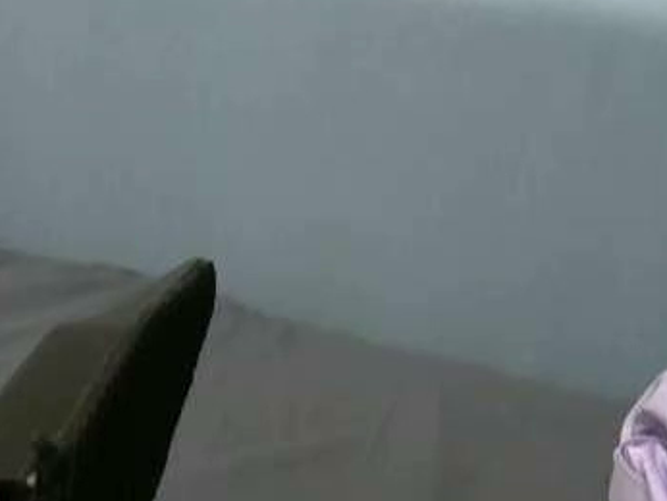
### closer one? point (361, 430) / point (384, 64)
Point (361, 430), it seems.

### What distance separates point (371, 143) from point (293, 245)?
Around 15.2 centimetres, point to point.

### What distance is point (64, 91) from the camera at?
The depth is 92.2 centimetres.

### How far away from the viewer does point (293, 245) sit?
It's roughly 85.8 centimetres from the lens.

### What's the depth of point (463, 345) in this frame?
Approximately 80.8 centimetres.

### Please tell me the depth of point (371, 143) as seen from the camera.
About 79.7 centimetres from the camera.

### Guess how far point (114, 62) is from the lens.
It's roughly 88.8 centimetres from the lens.

